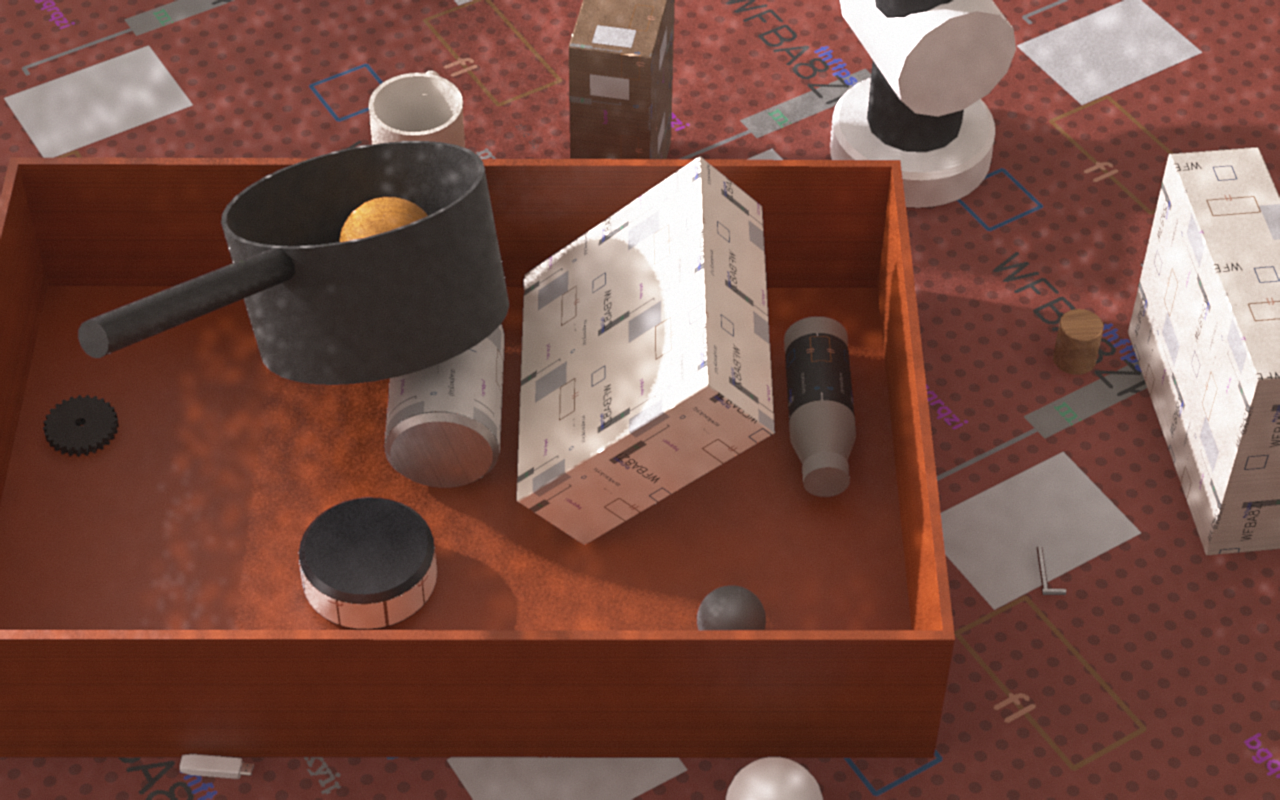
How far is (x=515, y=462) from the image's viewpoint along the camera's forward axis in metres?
1.63

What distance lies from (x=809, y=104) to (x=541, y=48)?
21.6 cm

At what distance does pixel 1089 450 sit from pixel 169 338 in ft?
2.08

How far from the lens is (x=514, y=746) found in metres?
1.47

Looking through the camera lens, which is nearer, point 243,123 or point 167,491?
point 167,491

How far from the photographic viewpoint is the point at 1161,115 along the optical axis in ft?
6.13

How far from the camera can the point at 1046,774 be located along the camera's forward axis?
4.830 ft

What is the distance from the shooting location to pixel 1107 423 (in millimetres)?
1660

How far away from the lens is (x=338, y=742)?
146.3cm

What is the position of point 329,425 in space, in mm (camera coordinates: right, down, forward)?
(-209, 17, 1648)

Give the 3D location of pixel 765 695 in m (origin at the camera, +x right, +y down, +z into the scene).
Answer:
(0.073, 0.172, 1.430)

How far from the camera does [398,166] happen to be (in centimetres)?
163.4

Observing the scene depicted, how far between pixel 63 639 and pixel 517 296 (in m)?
0.47

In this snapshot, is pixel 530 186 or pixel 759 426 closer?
pixel 759 426

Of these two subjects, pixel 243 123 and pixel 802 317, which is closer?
pixel 802 317

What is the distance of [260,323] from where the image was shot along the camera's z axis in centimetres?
154.6

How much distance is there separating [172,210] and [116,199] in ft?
0.12
